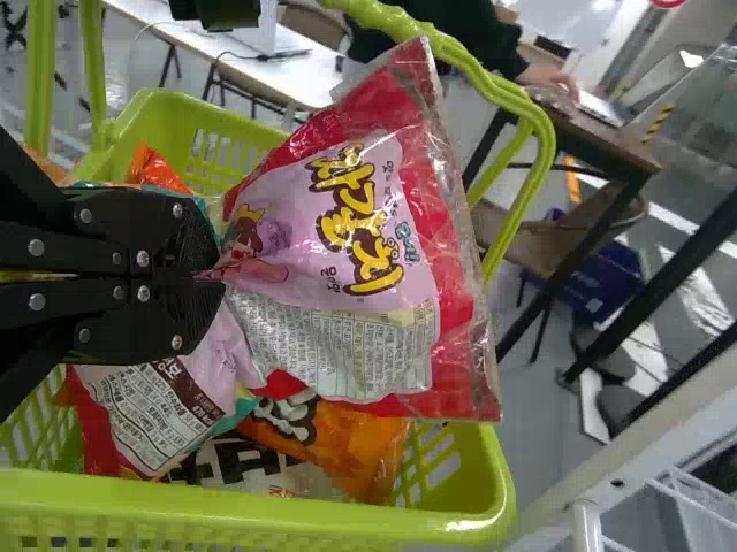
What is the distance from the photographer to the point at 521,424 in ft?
5.32

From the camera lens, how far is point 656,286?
160.4cm

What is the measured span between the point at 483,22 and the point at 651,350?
2.06 meters

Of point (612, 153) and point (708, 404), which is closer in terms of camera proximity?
point (708, 404)

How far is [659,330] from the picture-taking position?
2.55 meters

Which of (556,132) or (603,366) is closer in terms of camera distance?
(556,132)

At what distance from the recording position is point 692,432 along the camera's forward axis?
0.543 ft

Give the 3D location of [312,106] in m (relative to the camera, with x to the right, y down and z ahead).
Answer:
(-0.142, -0.390, 1.053)

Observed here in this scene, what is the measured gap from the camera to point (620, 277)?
2145 millimetres

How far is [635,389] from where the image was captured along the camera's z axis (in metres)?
2.01

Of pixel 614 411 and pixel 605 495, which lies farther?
pixel 614 411

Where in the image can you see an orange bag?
[335,442]

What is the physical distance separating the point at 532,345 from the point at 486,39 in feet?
4.56

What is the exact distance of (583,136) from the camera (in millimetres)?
888

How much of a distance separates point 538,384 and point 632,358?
740 millimetres

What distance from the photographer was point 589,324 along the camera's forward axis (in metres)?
2.26

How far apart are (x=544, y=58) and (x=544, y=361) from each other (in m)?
6.13

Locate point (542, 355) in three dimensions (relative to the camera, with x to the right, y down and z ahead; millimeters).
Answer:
(738, 362, 1974)
